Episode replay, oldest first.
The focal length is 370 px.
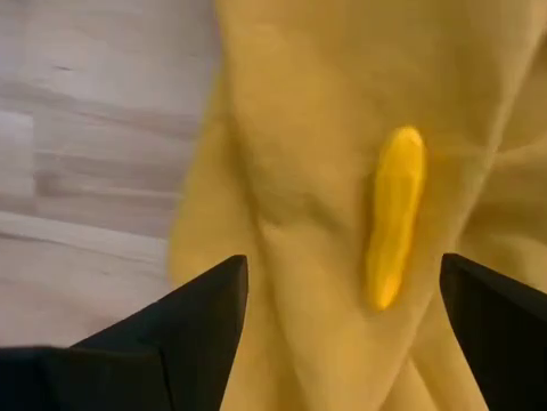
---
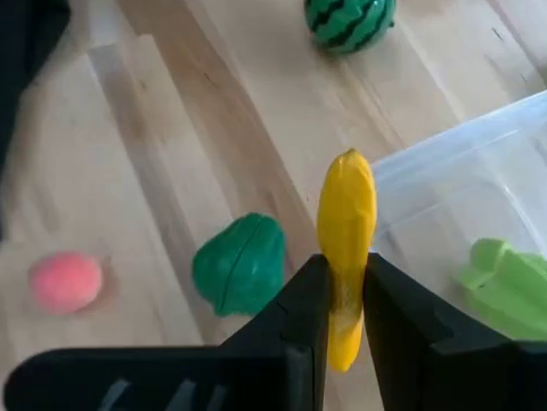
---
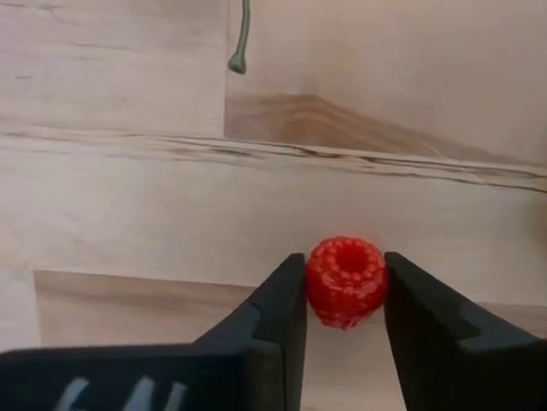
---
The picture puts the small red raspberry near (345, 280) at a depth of 9.4 cm.
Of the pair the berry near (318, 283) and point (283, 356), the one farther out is the berry near (318, 283).
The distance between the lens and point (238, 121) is 10.4 cm.
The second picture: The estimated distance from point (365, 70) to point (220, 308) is 19.7 cm.
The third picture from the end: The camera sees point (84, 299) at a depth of 18.2 cm.
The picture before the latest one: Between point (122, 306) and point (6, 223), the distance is 8.5 cm.
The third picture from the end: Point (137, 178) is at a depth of 16.2 cm.
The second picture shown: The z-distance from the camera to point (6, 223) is 23.0 cm.
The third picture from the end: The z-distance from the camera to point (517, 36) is 10.3 cm.
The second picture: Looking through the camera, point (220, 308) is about 18.7 cm away.
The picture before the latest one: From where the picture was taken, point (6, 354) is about 21.0 cm away.
